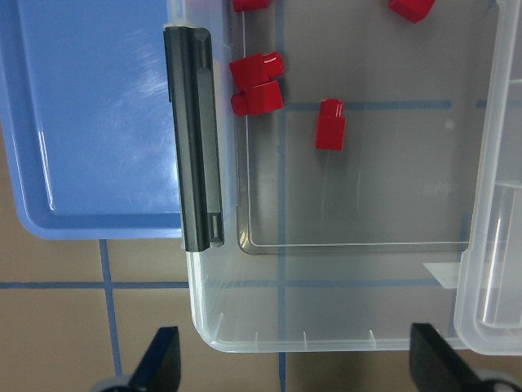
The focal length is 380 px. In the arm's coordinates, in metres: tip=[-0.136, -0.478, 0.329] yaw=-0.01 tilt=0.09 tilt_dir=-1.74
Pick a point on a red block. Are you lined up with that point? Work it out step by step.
Red block: pixel (329, 132)
Where the gripper would land: (278, 190)
Offset right in the image ≈ 0.058 m
Offset up in the image ≈ 0.073 m
Image right, in the arm's axes = (cos(yaw), sin(yaw)) = (cos(-0.01), sin(-0.01)) = (1.000, -0.010)
Image up, in the arm's axes = (-sin(yaw), cos(yaw)) = (0.010, 1.000)
Move = offset right × image right + offset up × image up = 0.058 × (1.000, -0.010) + 0.073 × (0.010, 1.000) = (0.059, 0.072) m
Goal = tip + move = (-0.136, -0.478) + (0.059, 0.072) = (-0.077, -0.406) m
Distance to move = √(0.059² + 0.072²) = 0.093 m
Lined up (within 0.02 m)? 0.093 ≥ 0.02, so no
